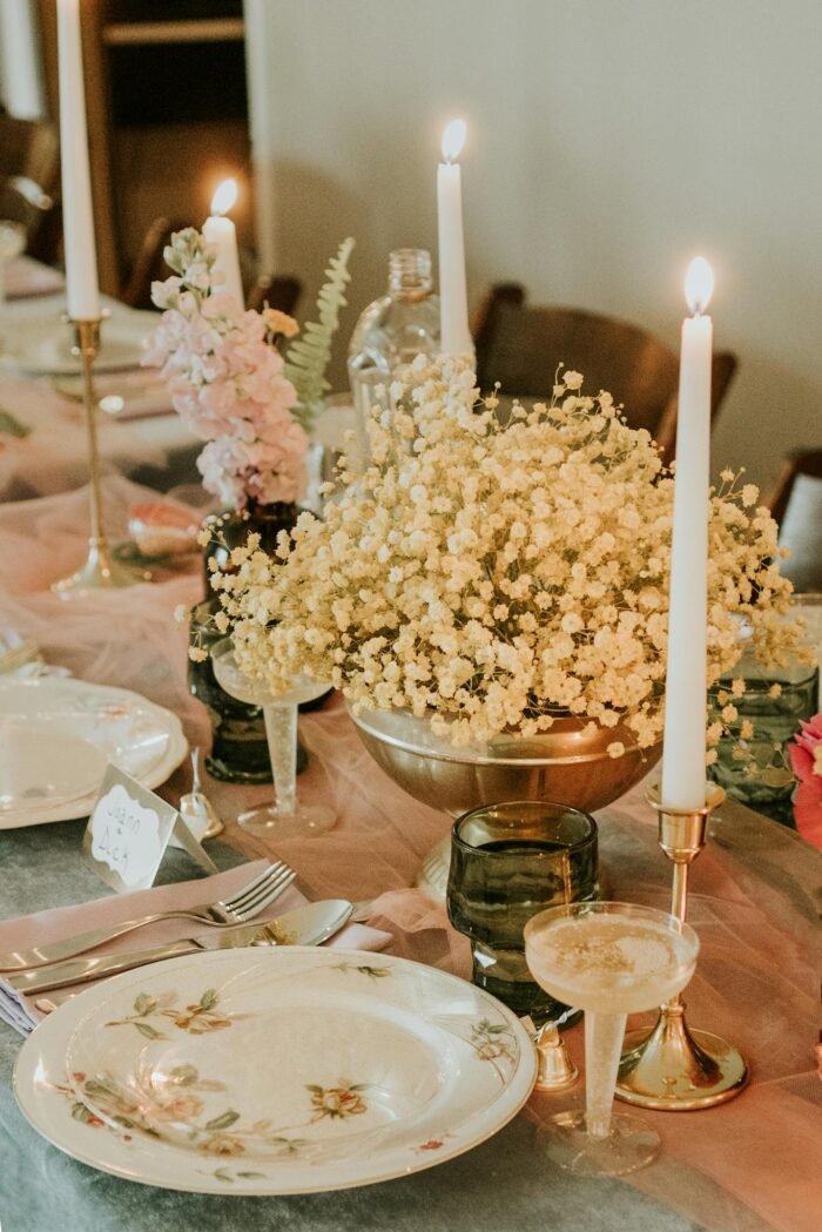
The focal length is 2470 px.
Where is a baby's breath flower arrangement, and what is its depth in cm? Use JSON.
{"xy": [503, 570], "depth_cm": 138.1}
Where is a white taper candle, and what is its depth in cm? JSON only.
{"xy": [692, 557], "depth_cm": 121.9}
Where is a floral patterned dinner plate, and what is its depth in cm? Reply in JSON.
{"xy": [274, 1072], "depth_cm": 128.2}
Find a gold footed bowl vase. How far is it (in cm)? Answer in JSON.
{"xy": [499, 771], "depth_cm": 139.4}
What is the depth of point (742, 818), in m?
1.587
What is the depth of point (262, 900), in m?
1.446
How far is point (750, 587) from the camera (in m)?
1.418
